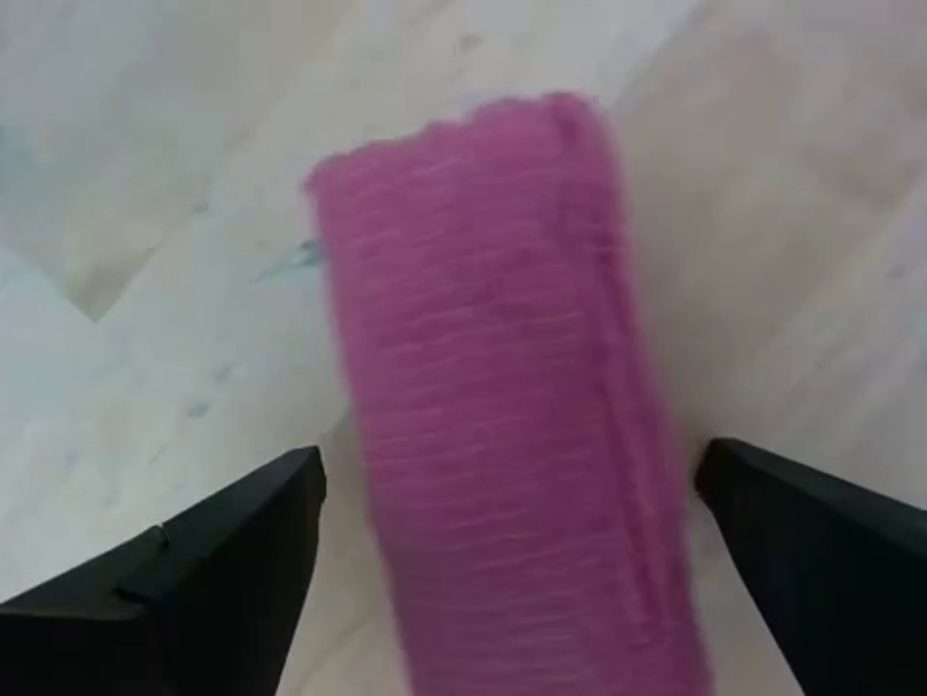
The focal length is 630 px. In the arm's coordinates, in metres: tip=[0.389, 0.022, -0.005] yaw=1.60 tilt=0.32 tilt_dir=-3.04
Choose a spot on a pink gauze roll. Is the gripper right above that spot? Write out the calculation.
Pink gauze roll: at (526, 472)
Where the gripper would land: (518, 464)
Gap right in the picture ≈ -0.001 m
Gap up in the picture ≈ 0.004 m
Picture right, in the arm's axes = (cos(yaw), sin(yaw)) = (cos(1.60), sin(1.60)) = (-0.029, 1.000)
Picture up, in the arm's axes = (-sin(yaw), cos(yaw)) = (-1.000, -0.029)
Move = gap right × picture right + gap up × picture up = -0.001 × (-0.029, 1.000) + 0.004 × (-1.000, -0.029) = (-0.004, -0.001) m
Target = tip + move = (0.389, 0.022) + (-0.004, -0.001) = (0.385, 0.021) m
Length of the move = √((-0.004)² + (-0.001)²) = 0.004 m
Lined up (within 0.02 m)? 0.004 < 0.02, so yes
